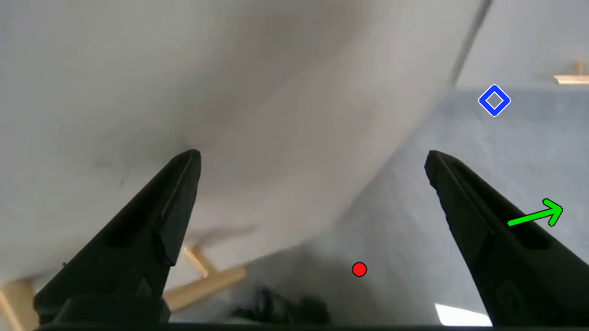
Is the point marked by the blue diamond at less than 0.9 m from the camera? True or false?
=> true
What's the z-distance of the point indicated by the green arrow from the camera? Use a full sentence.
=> Looking through the camera, the point indicated by the green arrow is about 0.580 m away.
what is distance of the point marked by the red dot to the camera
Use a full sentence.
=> The point marked by the red dot has a depth from the camera of 0.692 m.
